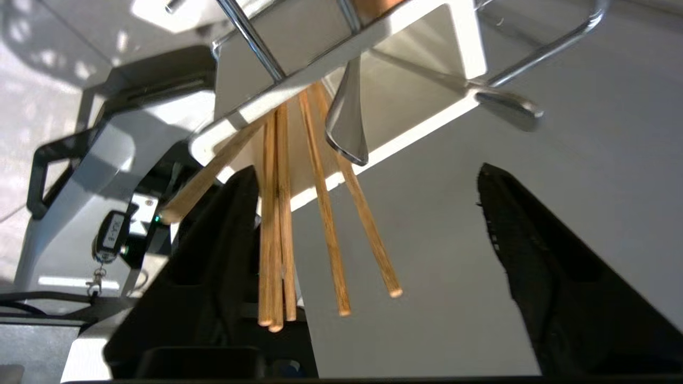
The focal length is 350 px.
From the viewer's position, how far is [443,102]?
8.32 inches

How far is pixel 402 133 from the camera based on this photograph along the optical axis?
0.221m

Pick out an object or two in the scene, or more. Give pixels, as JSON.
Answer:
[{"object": "white utensil cup", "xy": [405, 80]}]

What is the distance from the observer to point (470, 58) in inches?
7.56

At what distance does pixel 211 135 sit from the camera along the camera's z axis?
0.194 m
